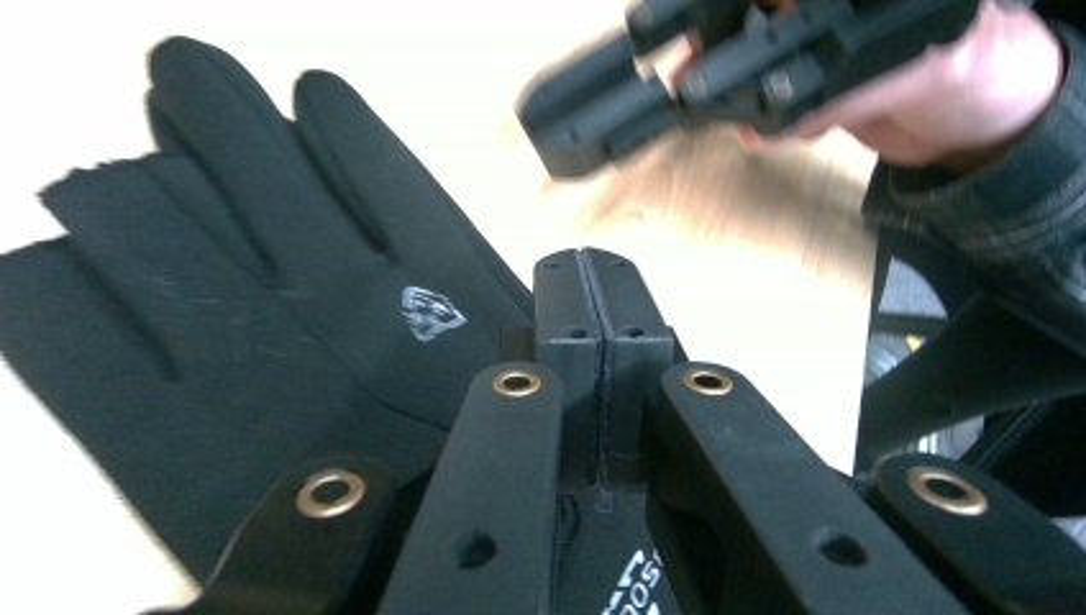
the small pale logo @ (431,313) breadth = 1.4 cm
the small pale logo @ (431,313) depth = 16.6 cm
